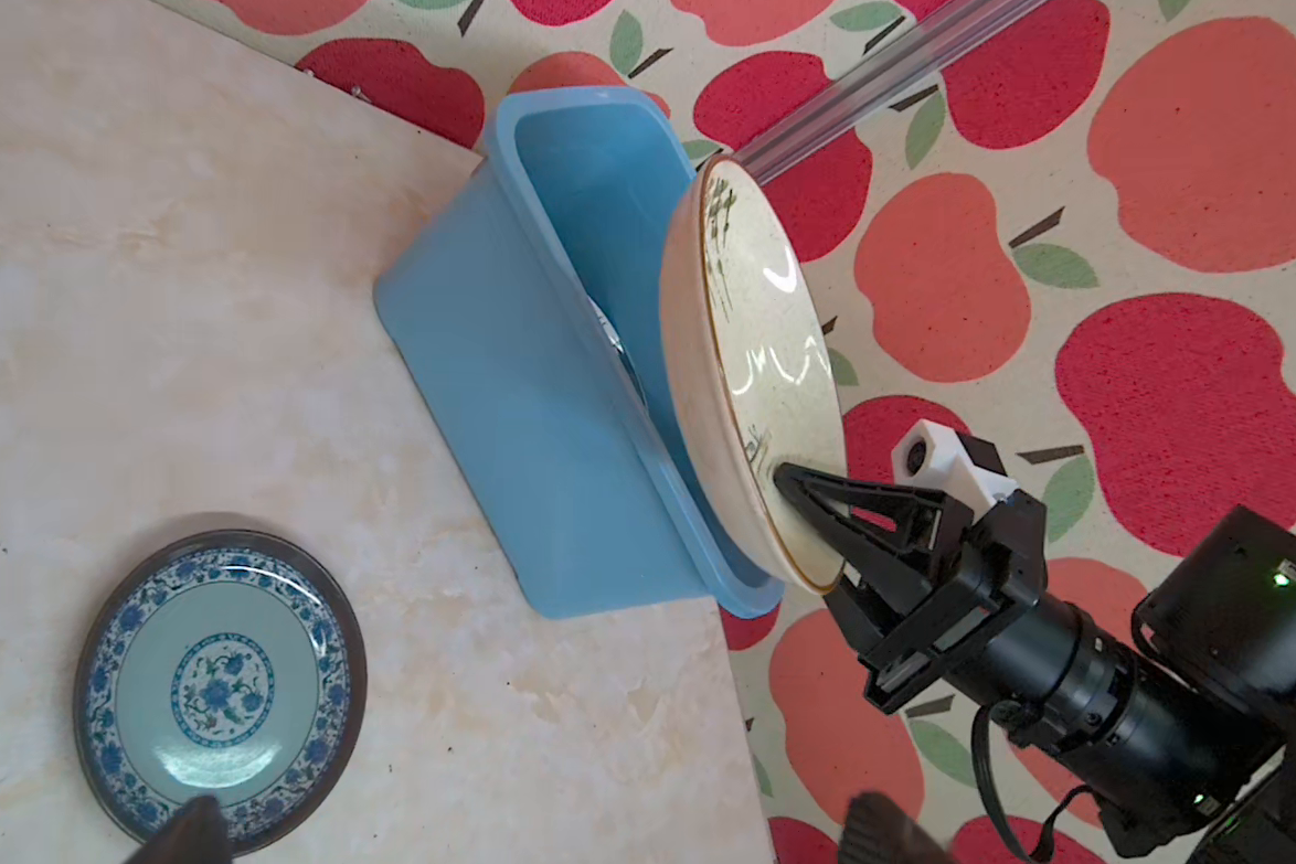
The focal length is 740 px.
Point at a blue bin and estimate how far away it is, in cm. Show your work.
Position in the image: (544, 241)
Edge pixels: (505, 100), (613, 609)
Size in pixels = sqrt((613 - 505)**2 + (609 - 100)**2) = 520 px
Actual size ~ 31.5 cm
Depth = focal length * actual size / size in pixels = 740 * 31.5 / 520 = 44.8 cm
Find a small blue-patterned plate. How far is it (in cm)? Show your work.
Position in the image: (220, 669)
Edge pixels: (79, 667), (362, 709)
Size in pixels = sqrt((362 - 79)**2 + (709 - 667)**2) = 286 px
Actual size ~ 14.7 cm
Depth = focal length * actual size / size in pixels = 740 * 14.7 / 286 = 38.0 cm
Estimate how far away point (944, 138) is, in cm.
69.7
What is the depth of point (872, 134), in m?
0.749
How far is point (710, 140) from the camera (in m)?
0.807
